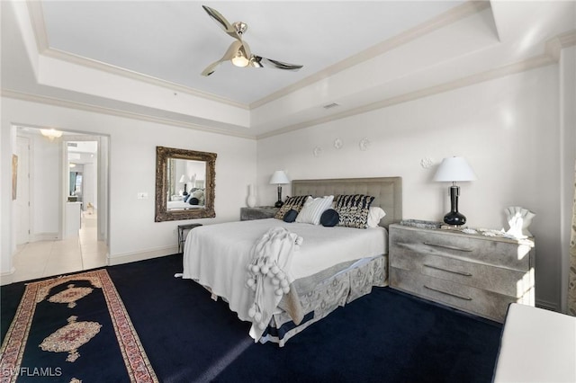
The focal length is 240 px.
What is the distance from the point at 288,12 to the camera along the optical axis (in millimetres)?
2252

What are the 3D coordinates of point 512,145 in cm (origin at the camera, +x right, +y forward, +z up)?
(235, 255, 49)

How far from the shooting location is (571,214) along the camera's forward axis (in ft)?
6.73

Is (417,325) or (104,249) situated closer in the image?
(417,325)

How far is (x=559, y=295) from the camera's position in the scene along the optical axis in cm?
228

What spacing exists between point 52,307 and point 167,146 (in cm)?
279

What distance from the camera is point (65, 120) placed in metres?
3.46

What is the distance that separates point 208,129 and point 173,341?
386cm

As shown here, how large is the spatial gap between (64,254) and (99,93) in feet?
10.2

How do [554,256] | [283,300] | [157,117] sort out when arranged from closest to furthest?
[283,300] < [554,256] < [157,117]

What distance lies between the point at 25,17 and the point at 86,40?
1.92 ft

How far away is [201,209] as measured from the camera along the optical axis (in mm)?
4898

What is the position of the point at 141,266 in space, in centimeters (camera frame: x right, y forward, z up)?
(-227, 379, -117)

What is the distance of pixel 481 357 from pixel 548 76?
8.68 ft

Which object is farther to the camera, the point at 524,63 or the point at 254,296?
the point at 524,63

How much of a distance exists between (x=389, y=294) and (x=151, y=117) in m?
4.48

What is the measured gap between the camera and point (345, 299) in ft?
8.33

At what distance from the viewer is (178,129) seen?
455cm

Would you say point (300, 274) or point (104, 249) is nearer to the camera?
point (300, 274)

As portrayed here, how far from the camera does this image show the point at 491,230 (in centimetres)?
252

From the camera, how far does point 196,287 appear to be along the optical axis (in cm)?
302

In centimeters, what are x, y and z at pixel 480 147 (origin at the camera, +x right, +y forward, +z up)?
(216, 274, 49)

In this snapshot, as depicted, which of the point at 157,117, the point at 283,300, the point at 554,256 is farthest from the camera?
the point at 157,117
